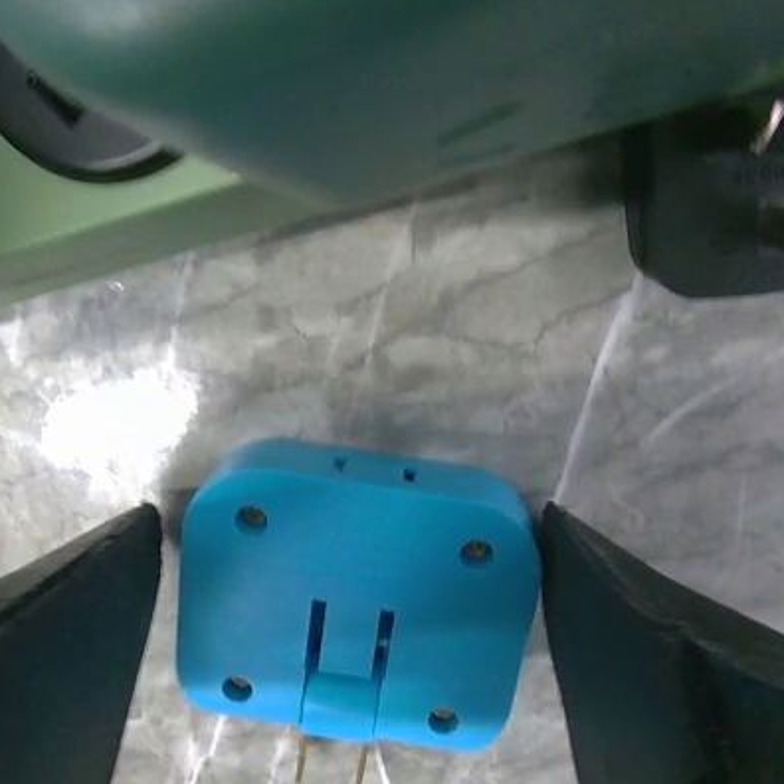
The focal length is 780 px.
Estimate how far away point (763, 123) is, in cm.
9.4
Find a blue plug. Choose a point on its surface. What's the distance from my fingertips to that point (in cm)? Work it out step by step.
Where the fingertips would meet: pixel (345, 530), depth ≈ 14.9 cm
Blue plug: pixel (355, 604), depth ≈ 13.7 cm
Ahead = object depth − fingertip depth = 13.7 − 14.9 = -1.2 cm
Right of the fingertips ≈ 0.2 cm
Down from the fingertips ≈ 1.2 cm
Straight-line distance = √(ahead² + right² + down²) = √((-1.2)² + 0.2² + 1.2²) = 1.7 cm
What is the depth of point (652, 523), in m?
0.149
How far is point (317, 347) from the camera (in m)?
0.142
